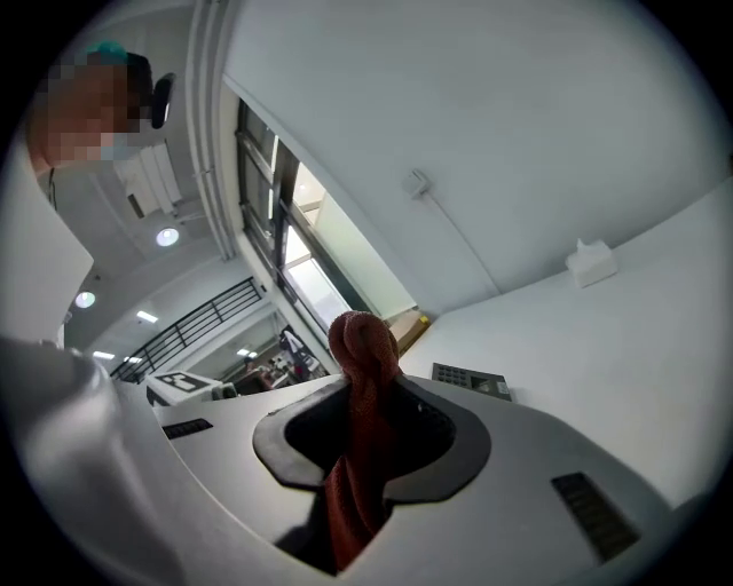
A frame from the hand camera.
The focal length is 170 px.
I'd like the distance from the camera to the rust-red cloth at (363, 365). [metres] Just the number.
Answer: 0.09
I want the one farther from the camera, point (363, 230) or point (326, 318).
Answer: point (326, 318)
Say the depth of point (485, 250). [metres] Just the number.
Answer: 0.52
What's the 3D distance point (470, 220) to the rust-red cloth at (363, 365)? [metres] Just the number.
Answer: 0.60
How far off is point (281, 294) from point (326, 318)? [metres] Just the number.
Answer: 1.53
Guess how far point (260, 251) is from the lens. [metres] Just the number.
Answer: 3.74
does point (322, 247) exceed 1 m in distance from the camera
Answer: yep
